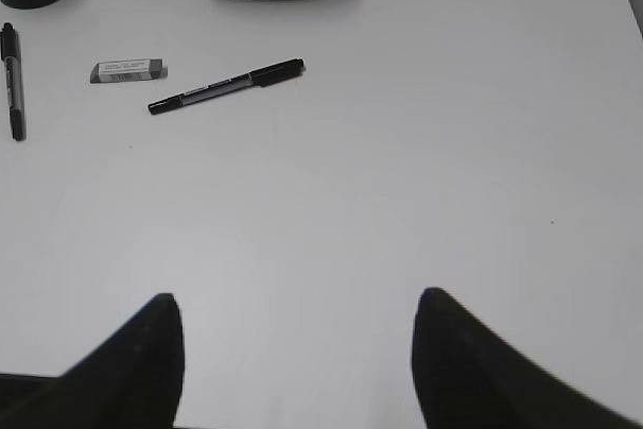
How far is the eraser from me, looking through this camera? In inches, please. Leave out the unit.
Answer: 17.7
You're looking through the wrist camera. How would you move to aim straight at the eraser? In inches, please.
Answer: 5.5 to the left and 0.2 up
